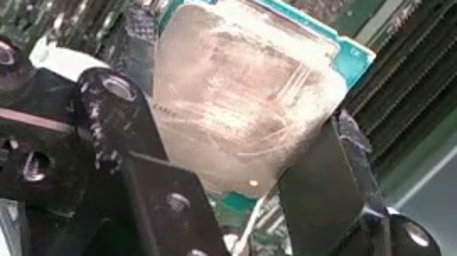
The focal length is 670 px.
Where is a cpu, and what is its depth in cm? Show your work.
Pixel: (245, 93)
Opposite edges: (156, 43), (310, 132)
Size in the image = √((310 − 156)² + (132 − 43)²) = 178 px
True size ≈ 4.0 cm
Depth = focal length × true size ÷ size in the image = 670 × 4.0 ÷ 178 = 15.1 cm
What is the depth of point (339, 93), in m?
0.145
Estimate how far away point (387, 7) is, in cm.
22.4
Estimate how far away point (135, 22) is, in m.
0.137
